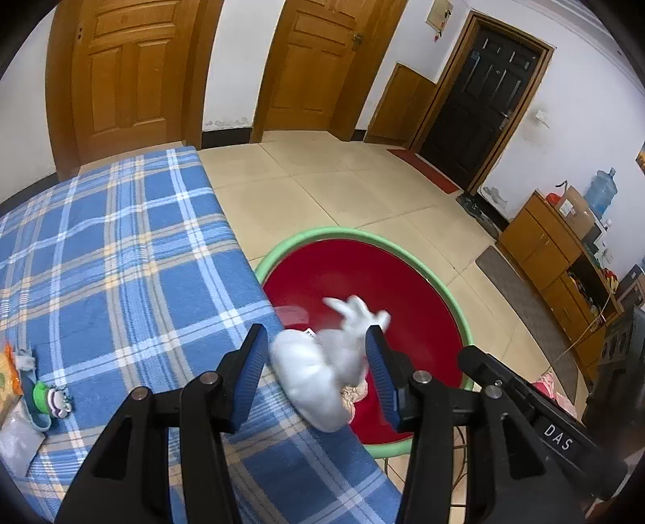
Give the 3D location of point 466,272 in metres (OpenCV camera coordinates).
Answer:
(0.863, 0.032, 1.274)

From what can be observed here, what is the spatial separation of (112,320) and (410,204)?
170.6 cm

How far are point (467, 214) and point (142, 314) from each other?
89.29 inches

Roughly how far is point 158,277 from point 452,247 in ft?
5.135

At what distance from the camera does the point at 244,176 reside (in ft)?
4.100

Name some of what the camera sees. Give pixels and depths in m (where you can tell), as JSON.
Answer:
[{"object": "red basin", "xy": [460, 315], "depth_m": 0.249}, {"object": "blue checked tablecloth", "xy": [121, 262], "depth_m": 0.160}, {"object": "white glove", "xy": [323, 371], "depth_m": 0.135}, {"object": "orange packet", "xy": [9, 375]}]

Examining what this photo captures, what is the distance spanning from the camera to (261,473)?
10.5cm

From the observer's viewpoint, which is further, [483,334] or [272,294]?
[483,334]

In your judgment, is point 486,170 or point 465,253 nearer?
point 465,253

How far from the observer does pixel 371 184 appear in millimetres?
1582

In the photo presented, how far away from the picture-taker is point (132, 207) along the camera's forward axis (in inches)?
7.75

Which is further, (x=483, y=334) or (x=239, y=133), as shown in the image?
(x=239, y=133)

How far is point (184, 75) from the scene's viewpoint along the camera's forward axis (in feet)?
3.285

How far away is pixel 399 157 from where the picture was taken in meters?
2.200

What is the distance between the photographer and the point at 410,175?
1.943 metres

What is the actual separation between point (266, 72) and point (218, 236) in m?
1.521

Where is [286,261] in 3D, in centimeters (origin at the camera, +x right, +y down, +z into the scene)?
(-3.4, -0.5, 25.1)

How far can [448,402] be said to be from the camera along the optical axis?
6.1 centimetres
